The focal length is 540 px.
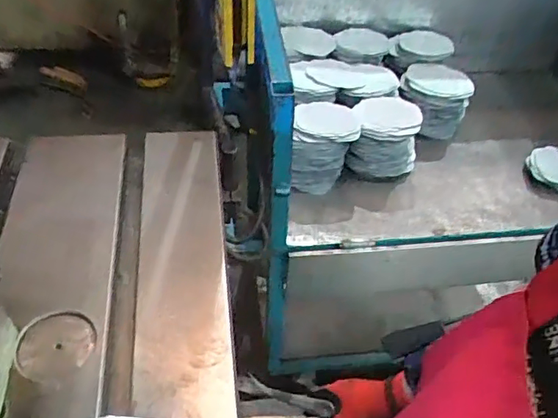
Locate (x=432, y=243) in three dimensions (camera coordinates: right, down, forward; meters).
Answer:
(0.321, 0.072, 1.132)

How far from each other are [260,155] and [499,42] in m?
0.813

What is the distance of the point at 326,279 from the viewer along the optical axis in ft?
3.942

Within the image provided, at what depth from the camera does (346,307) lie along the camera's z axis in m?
1.483

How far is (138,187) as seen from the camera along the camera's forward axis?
2.566 feet

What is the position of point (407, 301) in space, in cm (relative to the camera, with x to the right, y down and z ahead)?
(35.9, 25.8, 151.3)

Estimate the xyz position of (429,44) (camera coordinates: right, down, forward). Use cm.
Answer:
(36.3, -39.9, 130.6)

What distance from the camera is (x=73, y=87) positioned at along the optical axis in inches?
103.55

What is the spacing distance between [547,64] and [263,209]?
1003mm

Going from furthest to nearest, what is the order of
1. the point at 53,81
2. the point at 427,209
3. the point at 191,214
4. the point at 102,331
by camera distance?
the point at 53,81, the point at 427,209, the point at 191,214, the point at 102,331

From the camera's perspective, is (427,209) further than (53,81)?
No

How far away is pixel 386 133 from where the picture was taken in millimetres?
1148

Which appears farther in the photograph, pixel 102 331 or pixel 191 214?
pixel 191 214

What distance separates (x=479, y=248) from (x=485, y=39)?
55.0 centimetres

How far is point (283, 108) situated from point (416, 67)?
540mm

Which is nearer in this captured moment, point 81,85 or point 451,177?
point 451,177

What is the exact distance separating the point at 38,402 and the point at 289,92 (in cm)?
56.0

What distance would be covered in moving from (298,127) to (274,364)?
725 mm

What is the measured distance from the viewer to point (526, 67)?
1442 mm

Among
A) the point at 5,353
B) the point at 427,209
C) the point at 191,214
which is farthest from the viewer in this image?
the point at 427,209

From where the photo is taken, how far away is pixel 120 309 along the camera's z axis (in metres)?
0.699

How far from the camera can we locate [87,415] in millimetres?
550

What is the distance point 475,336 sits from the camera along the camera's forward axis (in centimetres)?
31.4
